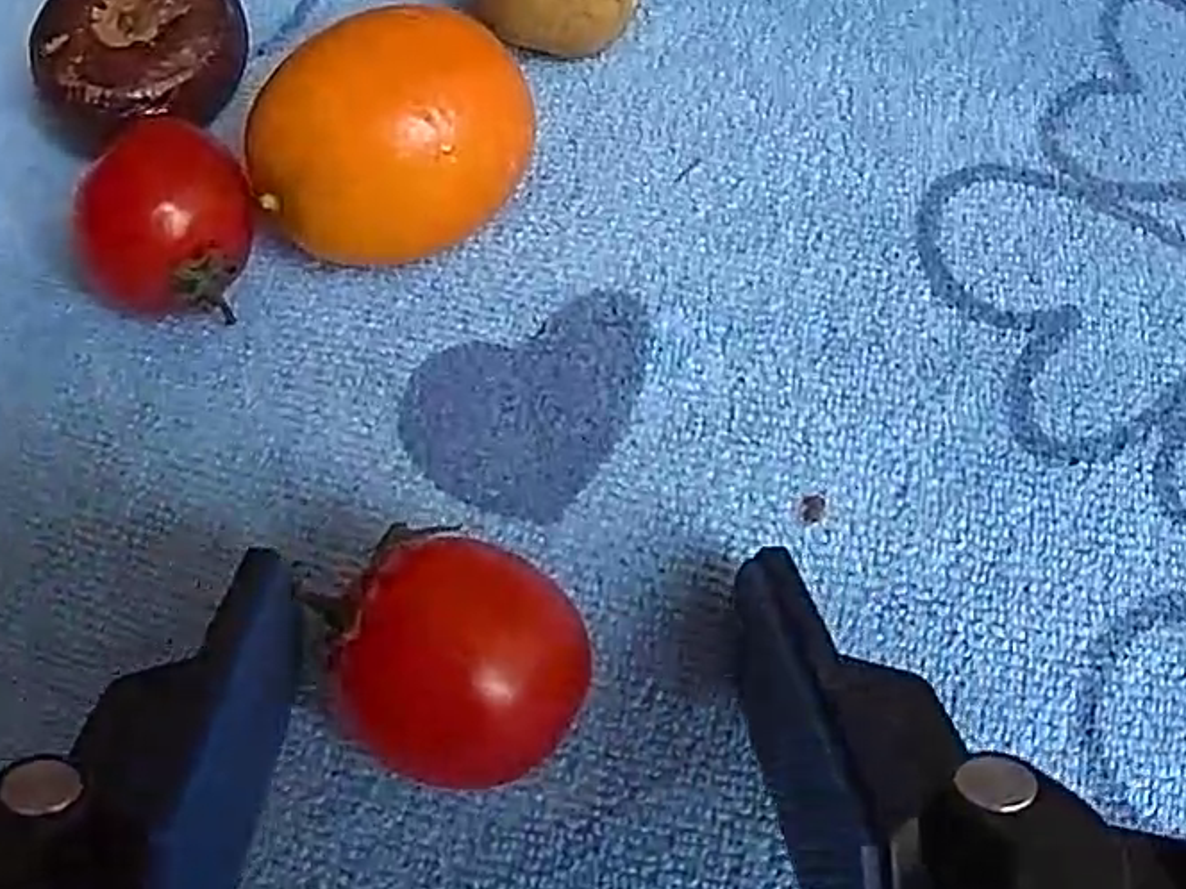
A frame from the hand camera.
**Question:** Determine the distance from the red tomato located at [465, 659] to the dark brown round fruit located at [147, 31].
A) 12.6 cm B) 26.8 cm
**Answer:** A

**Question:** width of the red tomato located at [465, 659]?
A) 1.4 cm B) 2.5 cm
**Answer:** B

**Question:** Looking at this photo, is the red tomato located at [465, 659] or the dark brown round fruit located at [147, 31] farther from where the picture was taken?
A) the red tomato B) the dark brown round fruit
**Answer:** B

